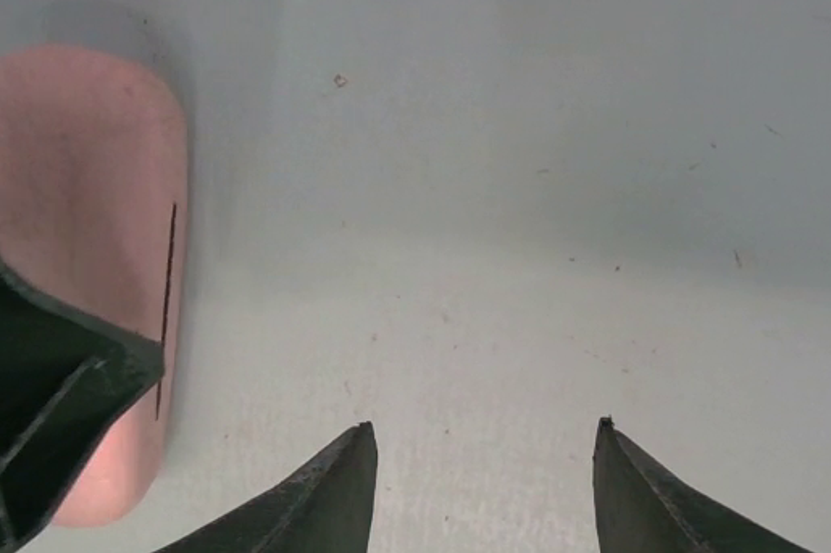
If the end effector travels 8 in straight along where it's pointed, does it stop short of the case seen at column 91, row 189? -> No
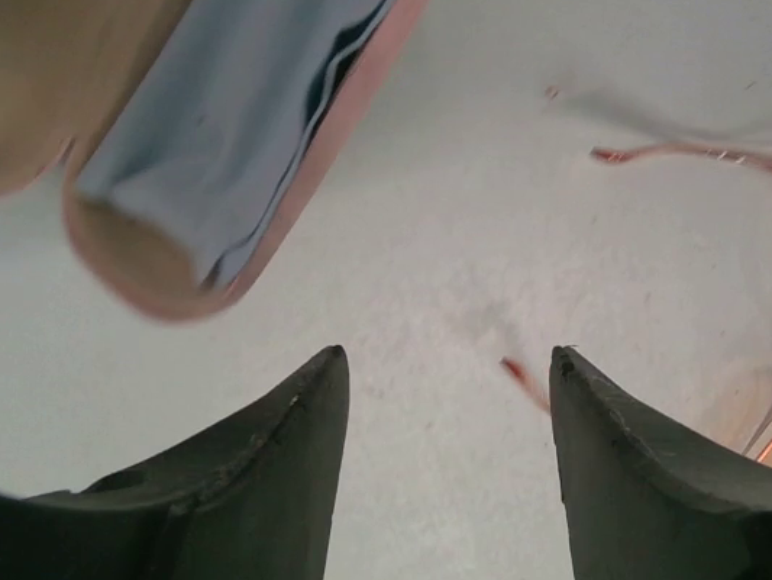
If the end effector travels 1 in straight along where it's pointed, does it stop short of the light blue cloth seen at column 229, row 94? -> Yes
